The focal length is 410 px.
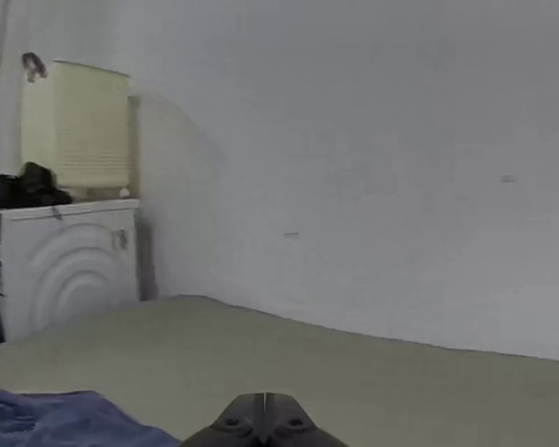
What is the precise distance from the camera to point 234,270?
1.411 meters

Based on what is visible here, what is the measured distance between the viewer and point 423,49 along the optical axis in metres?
1.045

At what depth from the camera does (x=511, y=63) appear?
937 mm

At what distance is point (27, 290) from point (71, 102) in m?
0.644

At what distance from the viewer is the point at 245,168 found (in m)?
1.354

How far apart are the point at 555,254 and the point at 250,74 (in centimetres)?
108.3

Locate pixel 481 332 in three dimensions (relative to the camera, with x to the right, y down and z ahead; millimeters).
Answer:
(563, 303, 1029)

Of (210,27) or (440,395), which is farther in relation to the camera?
(210,27)

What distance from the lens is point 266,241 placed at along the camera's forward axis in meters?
1.339

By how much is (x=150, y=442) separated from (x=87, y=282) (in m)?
0.849

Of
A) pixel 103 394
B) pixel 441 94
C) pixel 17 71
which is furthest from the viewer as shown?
pixel 17 71

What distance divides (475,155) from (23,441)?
1177mm

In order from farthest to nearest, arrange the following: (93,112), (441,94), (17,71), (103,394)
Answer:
(17,71), (93,112), (441,94), (103,394)

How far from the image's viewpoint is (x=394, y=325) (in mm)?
1147

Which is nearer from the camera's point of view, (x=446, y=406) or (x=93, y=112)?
(x=446, y=406)

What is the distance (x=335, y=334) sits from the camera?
114.1cm

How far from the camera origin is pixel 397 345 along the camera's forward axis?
3.454 ft

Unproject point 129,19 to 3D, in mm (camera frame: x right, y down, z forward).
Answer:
(-652, -889, 1564)

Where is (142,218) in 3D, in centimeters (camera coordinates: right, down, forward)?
(-55.9, -2.1, 160.7)

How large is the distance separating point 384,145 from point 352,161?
4.12 inches

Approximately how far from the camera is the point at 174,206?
1.516m

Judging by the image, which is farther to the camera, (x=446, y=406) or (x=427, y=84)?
(x=427, y=84)

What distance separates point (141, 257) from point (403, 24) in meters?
1.307
